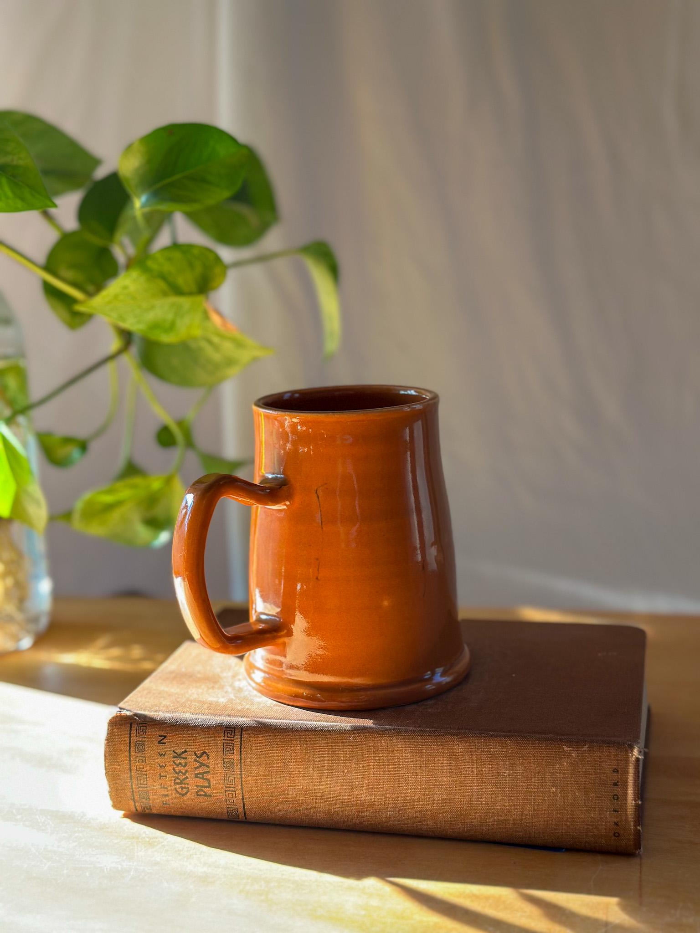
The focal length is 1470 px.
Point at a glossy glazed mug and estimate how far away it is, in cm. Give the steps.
Position in the image: (338, 551)
Endpoints: (335, 388), (338, 707)
Size in pixels = √((338 - 335)² + (707 - 388)²) = 319 px
Physical size ≈ 12.8 cm
Distance = focal length · physical size / size in pixels = 1470 · 12.8 / 319 = 59.0 cm
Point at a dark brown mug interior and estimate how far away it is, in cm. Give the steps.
Position in the image: (346, 398)
Endpoints: (257, 402), (434, 395)
Size in pixels = √((434 - 257)² + (402 - 395)²) = 177 px
Physical size ≈ 7.8 cm
Distance = focal length · physical size / size in pixels = 1470 · 7.8 / 177 = 64.8 cm
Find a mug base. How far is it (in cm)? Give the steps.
Position in the image: (353, 691)
Endpoints: (258, 691), (463, 678)
Size in pixels = √((463 - 258)² + (691 - 678)²) = 205 px
Physical size ≈ 8.3 cm
Distance = focal length · physical size / size in pixels = 1470 · 8.3 / 205 = 59.5 cm
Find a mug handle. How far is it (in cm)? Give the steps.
Position in the image: (195, 561)
Endpoints: (218, 473), (221, 652)
Size in pixels = √((221 - 218)² + (652 - 473)²) = 179 px
Physical size ≈ 7.1 cm
Distance = focal length · physical size / size in pixels = 1470 · 7.1 / 179 = 58.3 cm
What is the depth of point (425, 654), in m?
0.596
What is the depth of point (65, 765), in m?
0.648
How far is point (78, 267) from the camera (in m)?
0.771
